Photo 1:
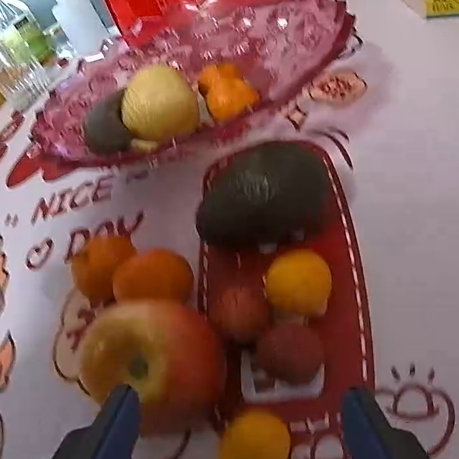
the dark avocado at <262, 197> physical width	73 mm
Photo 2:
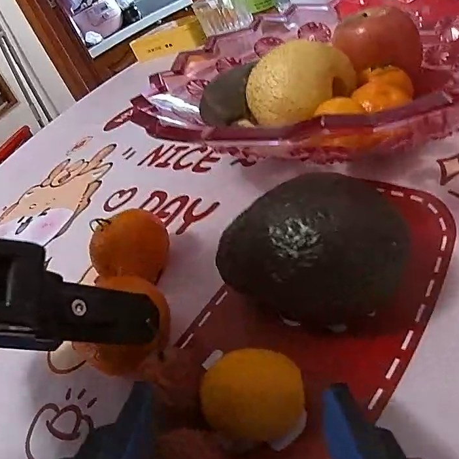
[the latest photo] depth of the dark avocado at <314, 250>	123 mm
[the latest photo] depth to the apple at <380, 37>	220 mm
